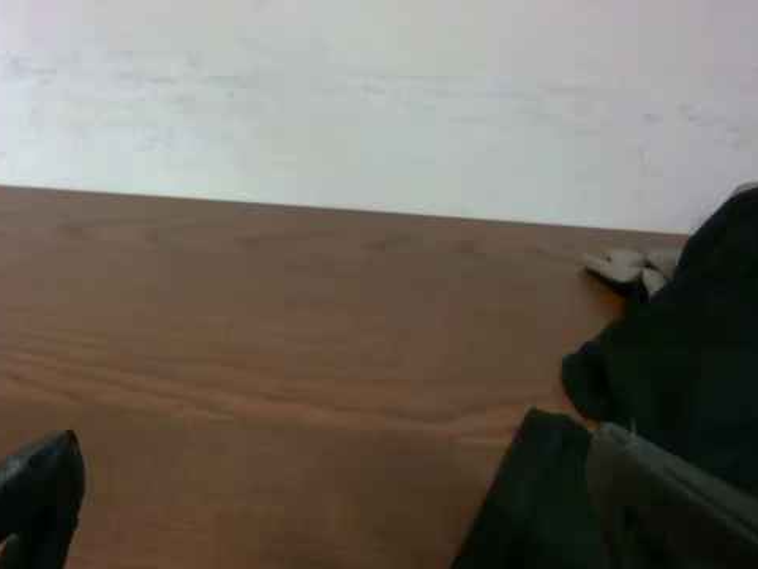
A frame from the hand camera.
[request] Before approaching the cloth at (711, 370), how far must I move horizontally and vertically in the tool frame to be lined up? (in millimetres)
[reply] 208 to the right / 88 down
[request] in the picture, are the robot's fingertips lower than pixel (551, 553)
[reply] no
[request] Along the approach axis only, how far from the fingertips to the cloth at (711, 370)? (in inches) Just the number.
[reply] 6.4
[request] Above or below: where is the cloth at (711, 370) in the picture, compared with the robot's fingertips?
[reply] above
